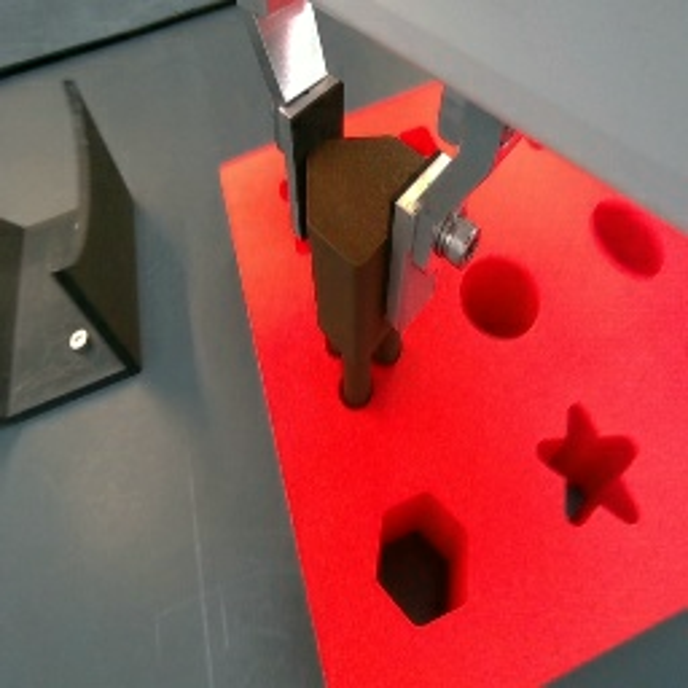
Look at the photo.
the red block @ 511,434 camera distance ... 16 centimeters
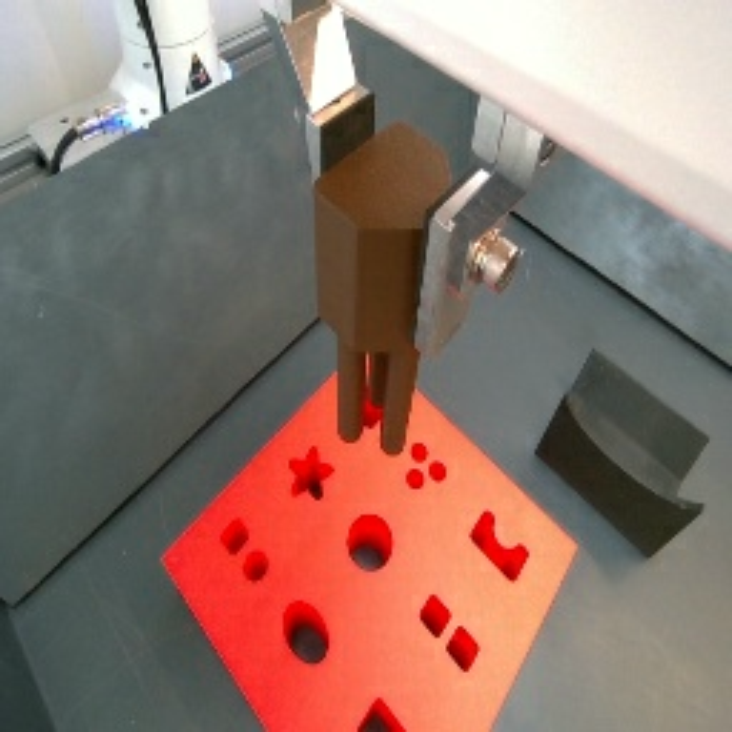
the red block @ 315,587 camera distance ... 33 centimeters
